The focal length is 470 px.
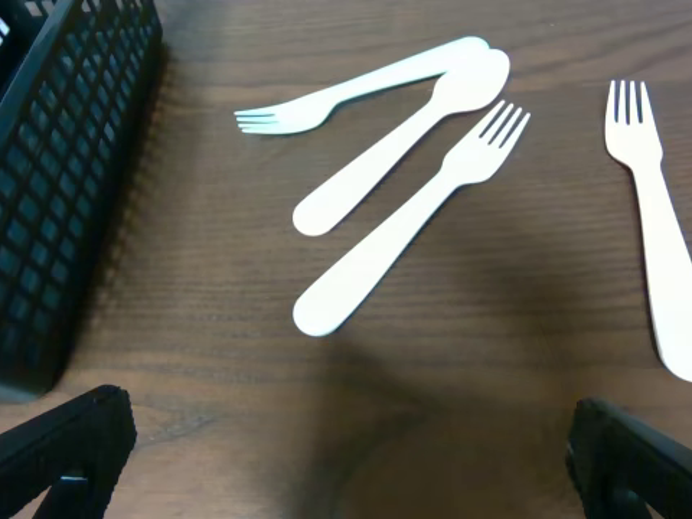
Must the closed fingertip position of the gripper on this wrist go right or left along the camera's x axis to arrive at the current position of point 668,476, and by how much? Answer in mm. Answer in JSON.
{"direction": "right", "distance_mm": 47}

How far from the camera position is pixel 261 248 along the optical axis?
23.3 cm

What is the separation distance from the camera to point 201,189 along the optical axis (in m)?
0.256

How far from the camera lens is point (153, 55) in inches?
12.25

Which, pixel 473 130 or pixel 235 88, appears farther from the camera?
pixel 235 88

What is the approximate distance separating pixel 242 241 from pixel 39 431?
0.166 meters

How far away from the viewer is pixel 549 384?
186 mm

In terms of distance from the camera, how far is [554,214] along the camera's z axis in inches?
8.90

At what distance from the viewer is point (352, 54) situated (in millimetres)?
302

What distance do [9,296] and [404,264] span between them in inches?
6.35

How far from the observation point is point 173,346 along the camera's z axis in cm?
21.0

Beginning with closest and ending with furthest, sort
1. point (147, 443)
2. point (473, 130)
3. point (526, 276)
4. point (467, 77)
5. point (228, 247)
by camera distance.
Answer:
point (147, 443) < point (526, 276) < point (228, 247) < point (473, 130) < point (467, 77)

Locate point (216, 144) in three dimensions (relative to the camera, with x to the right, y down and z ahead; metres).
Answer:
(-0.075, -0.067, 0.272)

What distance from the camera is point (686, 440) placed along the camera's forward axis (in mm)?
171

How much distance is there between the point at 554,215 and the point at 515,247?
27 mm

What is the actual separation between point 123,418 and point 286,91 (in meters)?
0.239

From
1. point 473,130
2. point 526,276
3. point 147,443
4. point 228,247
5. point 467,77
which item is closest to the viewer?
point 147,443

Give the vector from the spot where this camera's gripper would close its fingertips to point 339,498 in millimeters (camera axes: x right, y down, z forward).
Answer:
(-2, 54, 78)

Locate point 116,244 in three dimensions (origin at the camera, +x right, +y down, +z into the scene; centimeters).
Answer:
(-11.9, -0.8, 24.2)

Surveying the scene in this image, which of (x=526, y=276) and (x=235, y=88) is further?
(x=235, y=88)

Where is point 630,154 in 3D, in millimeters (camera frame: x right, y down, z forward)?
(147, -54, 239)

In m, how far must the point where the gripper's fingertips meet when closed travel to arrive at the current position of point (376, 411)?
0.097

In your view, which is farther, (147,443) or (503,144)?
(503,144)

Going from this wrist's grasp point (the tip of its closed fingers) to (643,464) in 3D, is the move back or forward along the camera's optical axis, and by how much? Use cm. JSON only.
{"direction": "back", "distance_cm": 2.2}

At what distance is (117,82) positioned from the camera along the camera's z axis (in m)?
0.259

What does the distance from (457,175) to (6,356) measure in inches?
8.41

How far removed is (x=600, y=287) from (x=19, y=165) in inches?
9.64
